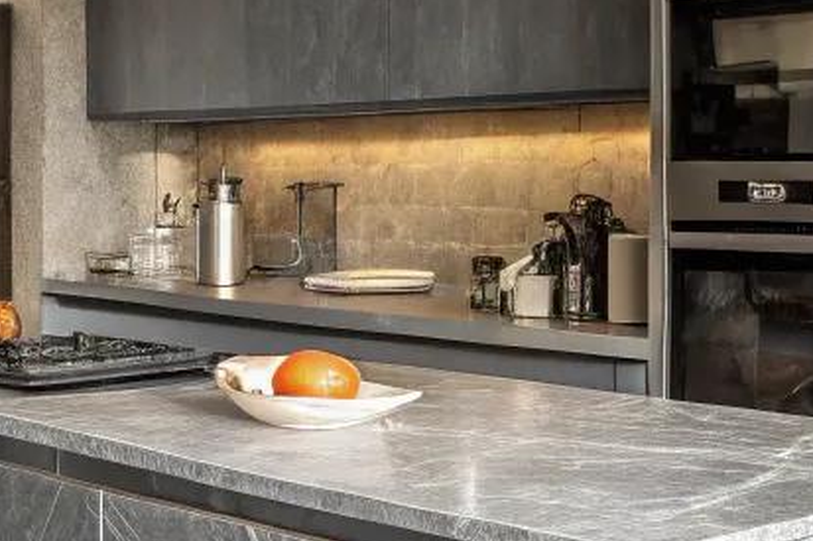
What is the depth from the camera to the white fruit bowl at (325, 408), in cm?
275.8
